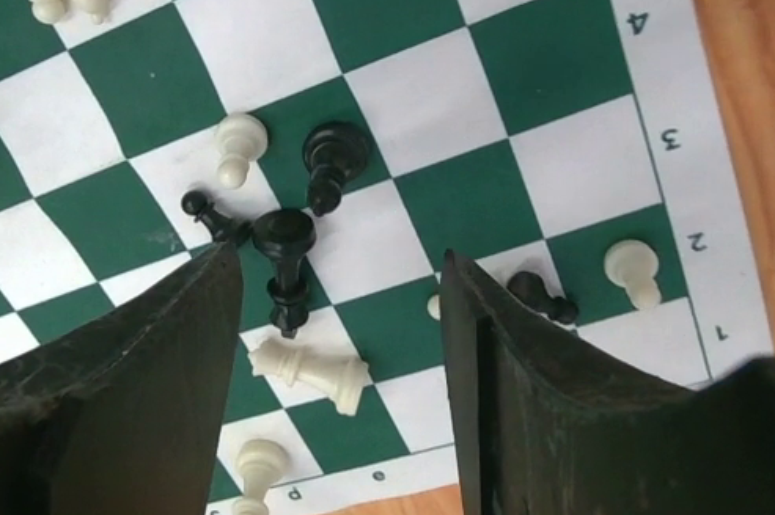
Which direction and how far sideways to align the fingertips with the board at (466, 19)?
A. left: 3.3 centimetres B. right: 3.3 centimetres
B. right: 3.3 centimetres
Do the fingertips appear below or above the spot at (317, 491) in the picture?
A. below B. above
B. above
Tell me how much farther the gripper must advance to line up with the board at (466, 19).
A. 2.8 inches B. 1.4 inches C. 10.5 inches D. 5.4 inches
A. 2.8 inches
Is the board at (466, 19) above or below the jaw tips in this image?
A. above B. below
A. above
